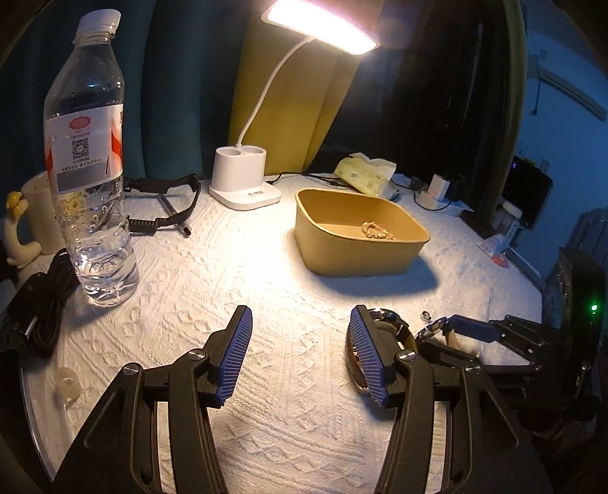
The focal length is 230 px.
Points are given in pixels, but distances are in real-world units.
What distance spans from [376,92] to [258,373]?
2.504 ft

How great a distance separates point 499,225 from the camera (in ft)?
1.540

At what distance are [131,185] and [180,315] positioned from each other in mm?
240

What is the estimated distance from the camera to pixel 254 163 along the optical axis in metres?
0.347

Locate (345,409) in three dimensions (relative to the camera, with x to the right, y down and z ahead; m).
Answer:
(0.030, 0.111, 0.132)

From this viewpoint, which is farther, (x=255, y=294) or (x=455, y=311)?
(x=455, y=311)

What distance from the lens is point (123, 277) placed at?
148 mm

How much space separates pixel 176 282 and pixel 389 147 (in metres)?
0.775

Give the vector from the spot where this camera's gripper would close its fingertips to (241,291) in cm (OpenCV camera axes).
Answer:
(-5.3, 0.4, 7.3)

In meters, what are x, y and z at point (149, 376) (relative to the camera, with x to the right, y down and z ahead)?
(-0.057, 0.048, 0.065)

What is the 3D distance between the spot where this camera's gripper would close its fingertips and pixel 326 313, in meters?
0.082

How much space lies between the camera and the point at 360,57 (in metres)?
0.339

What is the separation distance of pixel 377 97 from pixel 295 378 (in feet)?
2.490

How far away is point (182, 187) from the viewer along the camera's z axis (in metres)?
0.351

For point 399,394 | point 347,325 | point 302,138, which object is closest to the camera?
point 399,394

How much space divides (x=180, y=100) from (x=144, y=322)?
0.320m

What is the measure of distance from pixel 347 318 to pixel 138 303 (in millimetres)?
186

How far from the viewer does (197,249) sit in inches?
9.26

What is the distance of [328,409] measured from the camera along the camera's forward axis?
13.1cm

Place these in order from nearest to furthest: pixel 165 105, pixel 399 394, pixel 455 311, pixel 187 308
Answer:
1. pixel 399 394
2. pixel 187 308
3. pixel 455 311
4. pixel 165 105

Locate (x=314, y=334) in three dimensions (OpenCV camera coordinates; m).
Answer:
(0.011, 0.070, 0.184)

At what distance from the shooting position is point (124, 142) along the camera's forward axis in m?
0.256

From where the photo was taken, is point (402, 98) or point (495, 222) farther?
point (402, 98)

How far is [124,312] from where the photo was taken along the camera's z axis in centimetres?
14.7

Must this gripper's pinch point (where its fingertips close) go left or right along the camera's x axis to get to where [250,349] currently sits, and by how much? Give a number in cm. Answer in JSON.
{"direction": "left", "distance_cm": 3.7}

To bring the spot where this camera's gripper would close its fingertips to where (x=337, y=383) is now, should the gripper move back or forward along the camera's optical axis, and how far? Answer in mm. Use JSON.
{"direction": "forward", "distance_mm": 19}

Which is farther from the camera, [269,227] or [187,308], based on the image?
[269,227]
